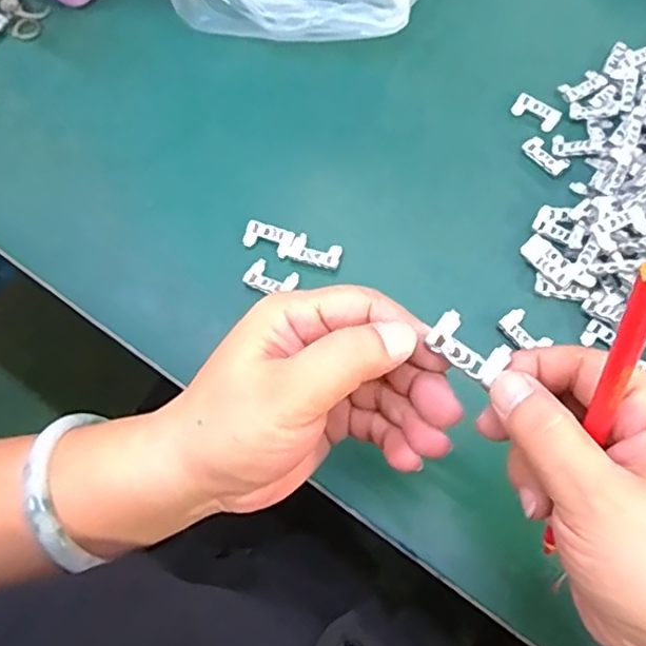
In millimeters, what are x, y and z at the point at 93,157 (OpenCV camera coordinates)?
(-151, -110, 430)

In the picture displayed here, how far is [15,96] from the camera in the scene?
1.494 feet

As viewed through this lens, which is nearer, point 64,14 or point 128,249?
point 128,249

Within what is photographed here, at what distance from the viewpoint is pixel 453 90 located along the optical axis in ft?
1.41

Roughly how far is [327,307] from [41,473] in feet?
0.42

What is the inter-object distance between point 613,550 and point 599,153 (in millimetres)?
273

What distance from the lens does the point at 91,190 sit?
1.383ft

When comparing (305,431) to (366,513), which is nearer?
(305,431)

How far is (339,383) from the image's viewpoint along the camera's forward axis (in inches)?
8.96

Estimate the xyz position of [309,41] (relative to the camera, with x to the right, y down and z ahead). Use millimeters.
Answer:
(-9, -196, 435)

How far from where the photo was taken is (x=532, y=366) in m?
0.23

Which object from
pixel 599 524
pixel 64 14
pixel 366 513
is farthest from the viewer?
pixel 64 14

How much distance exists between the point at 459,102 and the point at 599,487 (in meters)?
0.31

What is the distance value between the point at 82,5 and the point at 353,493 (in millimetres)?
402

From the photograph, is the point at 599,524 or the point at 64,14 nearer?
the point at 599,524

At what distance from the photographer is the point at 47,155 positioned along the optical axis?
433 millimetres

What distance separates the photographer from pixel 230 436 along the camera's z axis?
9.04 inches

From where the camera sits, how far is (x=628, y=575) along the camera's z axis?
18.9 cm

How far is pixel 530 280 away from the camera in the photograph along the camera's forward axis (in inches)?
14.21

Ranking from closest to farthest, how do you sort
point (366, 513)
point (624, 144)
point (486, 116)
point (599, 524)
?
1. point (599, 524)
2. point (366, 513)
3. point (624, 144)
4. point (486, 116)

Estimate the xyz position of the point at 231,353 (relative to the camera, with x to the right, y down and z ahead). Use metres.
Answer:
(-0.034, 0.011, 0.245)

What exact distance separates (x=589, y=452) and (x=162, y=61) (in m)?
0.39

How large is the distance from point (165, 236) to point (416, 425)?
229 mm
